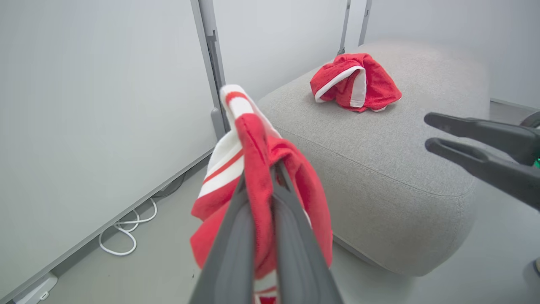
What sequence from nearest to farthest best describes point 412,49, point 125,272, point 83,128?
1. point 83,128
2. point 125,272
3. point 412,49

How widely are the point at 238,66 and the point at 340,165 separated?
592 millimetres

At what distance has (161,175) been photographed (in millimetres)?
712

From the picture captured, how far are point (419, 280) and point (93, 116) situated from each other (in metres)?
0.92

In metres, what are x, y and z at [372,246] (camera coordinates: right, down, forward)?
(0.215, 0.212, 0.426)

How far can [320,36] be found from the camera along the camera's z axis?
1187 mm

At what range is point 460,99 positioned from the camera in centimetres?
50.8

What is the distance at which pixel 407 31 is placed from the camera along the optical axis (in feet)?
3.94

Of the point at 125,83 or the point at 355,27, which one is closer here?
the point at 125,83

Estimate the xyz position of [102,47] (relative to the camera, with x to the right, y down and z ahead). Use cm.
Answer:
(-38.8, -22.5, 45.9)

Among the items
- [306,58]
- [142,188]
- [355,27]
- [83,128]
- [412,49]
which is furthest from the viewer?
[355,27]

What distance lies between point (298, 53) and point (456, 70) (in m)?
0.68

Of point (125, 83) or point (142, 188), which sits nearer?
point (125, 83)

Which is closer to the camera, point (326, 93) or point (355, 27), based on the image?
point (326, 93)

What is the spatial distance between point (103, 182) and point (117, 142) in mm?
121

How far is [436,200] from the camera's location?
0.33 m

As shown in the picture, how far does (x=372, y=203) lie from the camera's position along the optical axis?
379 mm

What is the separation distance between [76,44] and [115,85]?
0.371 feet

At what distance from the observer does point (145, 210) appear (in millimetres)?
728

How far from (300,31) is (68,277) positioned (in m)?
1.30

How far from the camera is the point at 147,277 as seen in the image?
1.836ft

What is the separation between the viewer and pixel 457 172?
343 millimetres

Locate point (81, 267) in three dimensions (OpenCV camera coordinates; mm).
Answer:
(-567, 367, 584)
